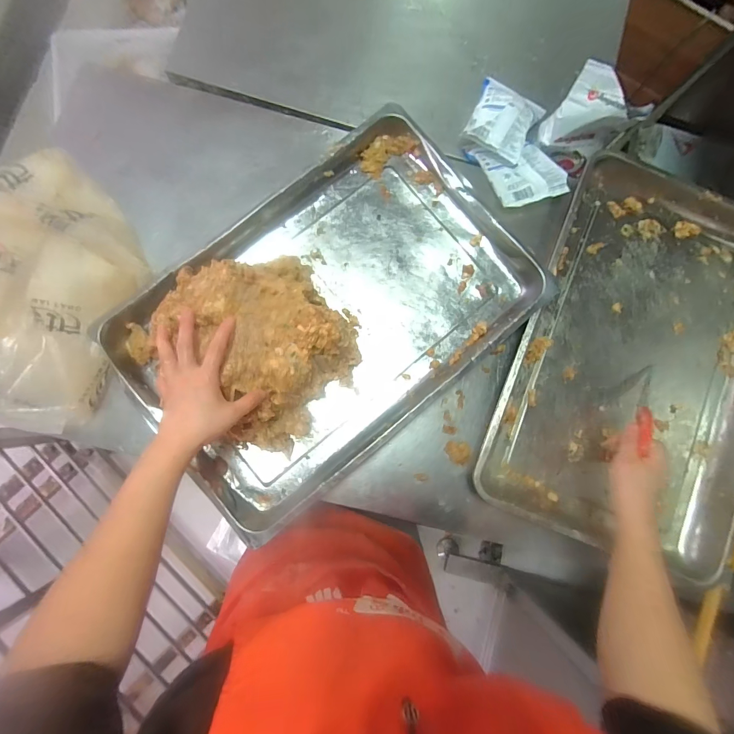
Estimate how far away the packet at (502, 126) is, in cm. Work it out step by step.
Edge pixels: (517, 92), (488, 152)
Real size: about 11.6 cm
Apparent size = sqrt((517 - 488)^2 + (152 - 92)^2) = 67 px
Focal length: about 370 px
Distance from the camera = focal length * real size / apparent size = 370 * 11.6 / 67 = 64.1 cm
